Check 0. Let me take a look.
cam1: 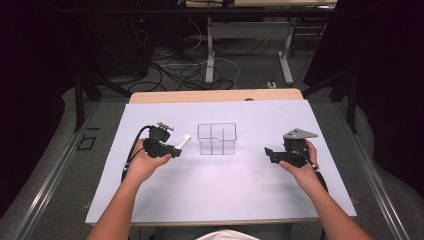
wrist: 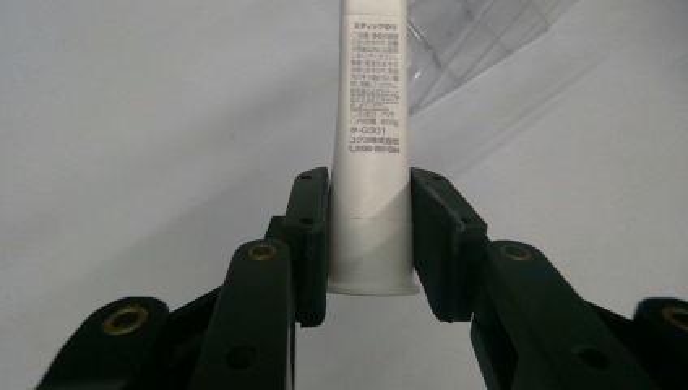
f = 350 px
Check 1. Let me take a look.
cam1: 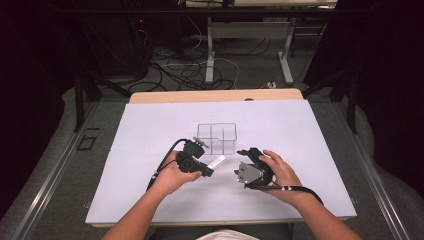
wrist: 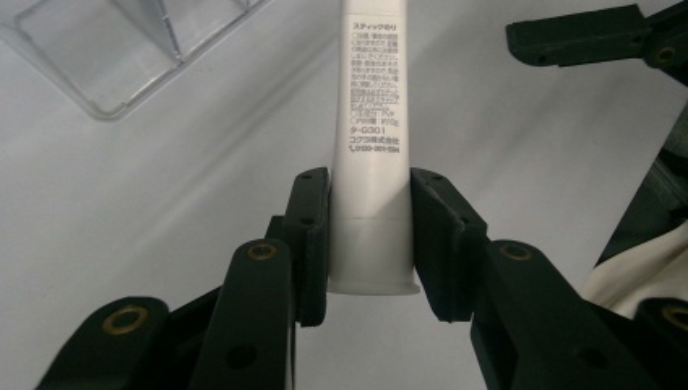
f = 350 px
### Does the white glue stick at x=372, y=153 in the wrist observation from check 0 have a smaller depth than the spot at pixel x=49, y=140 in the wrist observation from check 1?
Yes.

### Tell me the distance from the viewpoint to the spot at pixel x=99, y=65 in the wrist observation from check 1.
5.9 in.

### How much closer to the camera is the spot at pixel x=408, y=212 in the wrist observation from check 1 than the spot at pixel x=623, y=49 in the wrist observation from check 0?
5.3 in.

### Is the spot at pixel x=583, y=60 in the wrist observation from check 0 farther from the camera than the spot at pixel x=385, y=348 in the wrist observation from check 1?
Yes.

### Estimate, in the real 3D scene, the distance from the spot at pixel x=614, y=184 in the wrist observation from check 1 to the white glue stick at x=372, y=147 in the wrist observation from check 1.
8.0 in.

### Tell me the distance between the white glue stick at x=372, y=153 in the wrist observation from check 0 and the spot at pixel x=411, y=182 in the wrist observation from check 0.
0.6 in.

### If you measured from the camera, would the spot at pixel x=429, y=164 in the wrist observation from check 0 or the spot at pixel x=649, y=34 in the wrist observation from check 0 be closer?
The spot at pixel x=429, y=164 in the wrist observation from check 0.

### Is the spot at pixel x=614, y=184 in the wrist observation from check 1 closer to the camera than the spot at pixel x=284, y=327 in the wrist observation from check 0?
No.

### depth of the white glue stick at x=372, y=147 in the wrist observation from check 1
3.6 in.

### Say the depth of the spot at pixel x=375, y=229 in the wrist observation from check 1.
3.7 in.

